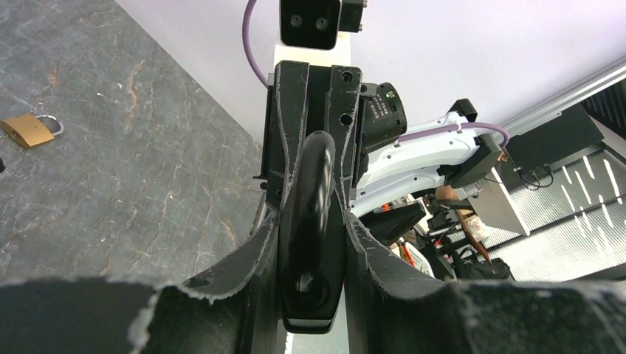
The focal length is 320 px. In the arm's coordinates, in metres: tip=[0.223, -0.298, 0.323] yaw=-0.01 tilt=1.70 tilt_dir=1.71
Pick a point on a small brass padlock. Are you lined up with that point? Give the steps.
Small brass padlock: at (24, 128)
Going straight down, the gripper lands: below the image
Gap right in the image ≈ -0.164 m
Gap up in the image ≈ 0.207 m
Image right, in the arm's axes = (cos(yaw), sin(yaw)) = (cos(-0.01), sin(-0.01)) = (1.000, -0.010)
Image up, in the arm's axes = (-sin(yaw), cos(yaw)) = (0.010, 1.000)
Move = gap right · image right + gap up · image up = -0.164 · (1.000, -0.010) + 0.207 · (0.010, 1.000) = (-0.162, 0.209) m
New position = tip + move = (0.223, -0.298) + (-0.162, 0.209) = (0.061, -0.089) m
Length of the move = √((-0.162)² + 0.209²) = 0.264 m
Lined up (within 0.02 m)? 0.264 ≥ 0.02, so no
